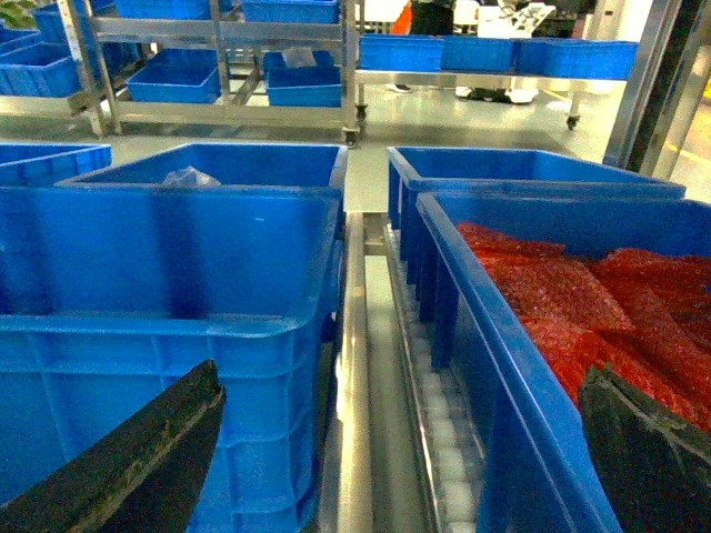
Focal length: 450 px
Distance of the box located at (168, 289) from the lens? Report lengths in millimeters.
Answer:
Close to 559 millimeters.
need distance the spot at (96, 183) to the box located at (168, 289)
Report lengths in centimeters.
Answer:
The distance is about 15.0 centimeters.
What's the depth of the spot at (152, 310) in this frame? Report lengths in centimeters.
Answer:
About 57.0 centimeters.
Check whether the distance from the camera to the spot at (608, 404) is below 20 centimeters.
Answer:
yes
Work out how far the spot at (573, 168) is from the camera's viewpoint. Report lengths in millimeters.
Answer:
Roughly 849 millimeters from the viewpoint.
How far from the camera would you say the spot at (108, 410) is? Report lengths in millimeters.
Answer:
The spot at (108, 410) sits about 248 millimeters away.
